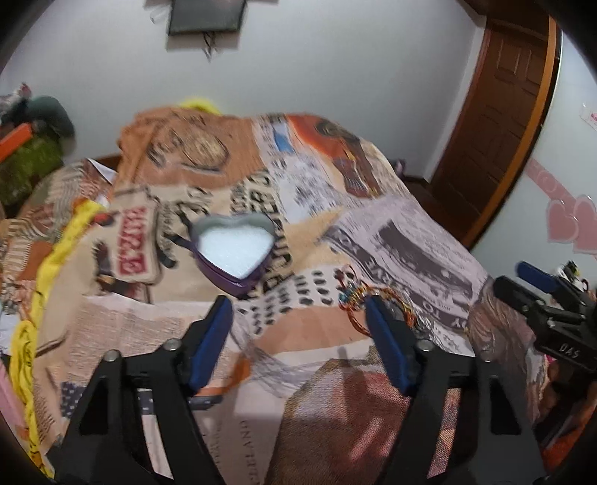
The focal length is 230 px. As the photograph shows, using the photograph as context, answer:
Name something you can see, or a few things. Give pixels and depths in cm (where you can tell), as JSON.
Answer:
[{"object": "yellow cloth", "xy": [49, 269]}, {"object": "purple heart-shaped jewelry box", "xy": [234, 249], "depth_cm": 24.8}, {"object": "wooden door", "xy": [500, 112]}, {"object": "multicoloured bracelet", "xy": [358, 295]}]

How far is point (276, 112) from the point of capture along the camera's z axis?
4.170ft

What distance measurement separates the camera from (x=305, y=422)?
11.1 centimetres

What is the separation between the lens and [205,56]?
2.878 ft

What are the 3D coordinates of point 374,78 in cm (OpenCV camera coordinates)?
(51.4, -111.4, 122.3)

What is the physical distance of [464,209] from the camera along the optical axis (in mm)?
1589

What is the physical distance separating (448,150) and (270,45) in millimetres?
1742

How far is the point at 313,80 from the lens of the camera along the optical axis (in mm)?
1172

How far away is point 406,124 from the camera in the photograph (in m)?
1.557

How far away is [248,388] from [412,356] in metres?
0.121

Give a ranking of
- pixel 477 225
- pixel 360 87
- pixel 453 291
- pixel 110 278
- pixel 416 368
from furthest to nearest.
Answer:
pixel 360 87
pixel 477 225
pixel 453 291
pixel 110 278
pixel 416 368

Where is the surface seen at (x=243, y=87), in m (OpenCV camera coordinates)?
(-0.329, -0.894, 1.090)

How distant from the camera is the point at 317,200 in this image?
1.139 feet

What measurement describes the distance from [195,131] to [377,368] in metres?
0.615

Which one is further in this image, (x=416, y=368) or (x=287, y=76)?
(x=287, y=76)

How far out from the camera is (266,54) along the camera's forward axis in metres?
0.974

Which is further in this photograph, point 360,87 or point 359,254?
point 360,87

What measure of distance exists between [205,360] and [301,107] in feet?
4.964
